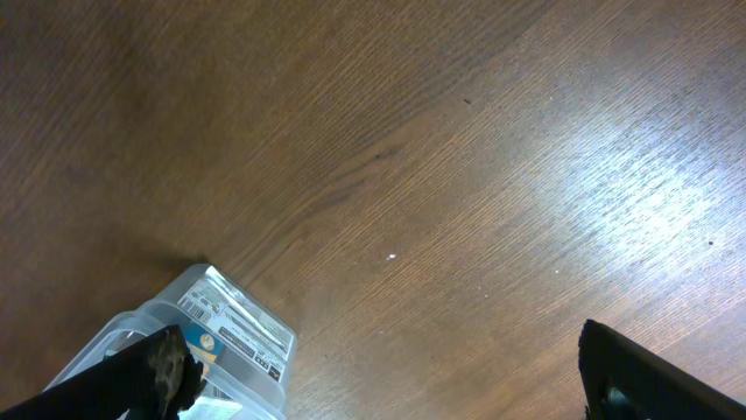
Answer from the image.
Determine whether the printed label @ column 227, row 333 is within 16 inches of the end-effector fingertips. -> yes
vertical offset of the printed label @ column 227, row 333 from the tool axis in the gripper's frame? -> down 4.6 inches
